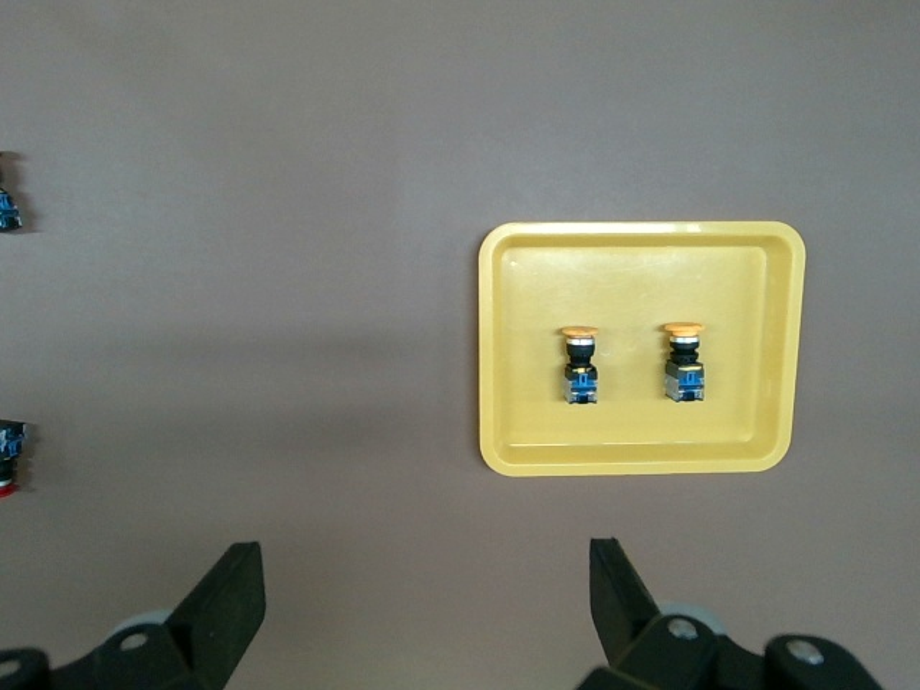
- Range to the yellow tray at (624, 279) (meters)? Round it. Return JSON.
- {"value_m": 0.59}
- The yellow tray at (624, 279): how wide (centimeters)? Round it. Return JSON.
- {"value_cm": 33}
